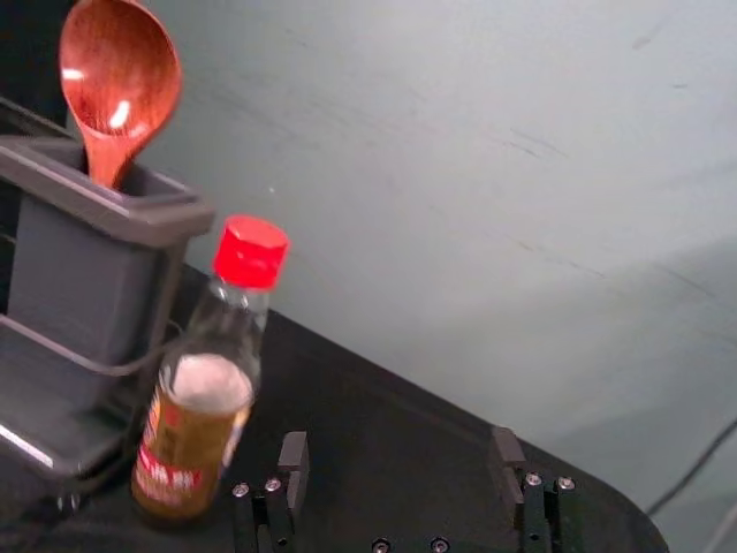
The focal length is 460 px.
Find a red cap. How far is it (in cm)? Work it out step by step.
Position in the image: (255, 247)
Endpoints: (220, 244), (283, 262)
Size in pixels = sqrt((283 - 220)^2 + (262 - 244)^2) = 66 px
Physical size: about 2.8 cm
Distance = focal length * physical size / size in pixels = 460 * 2.8 / 66 = 19.5 cm
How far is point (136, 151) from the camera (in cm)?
23.2
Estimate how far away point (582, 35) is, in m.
0.610
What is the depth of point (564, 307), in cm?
71.0
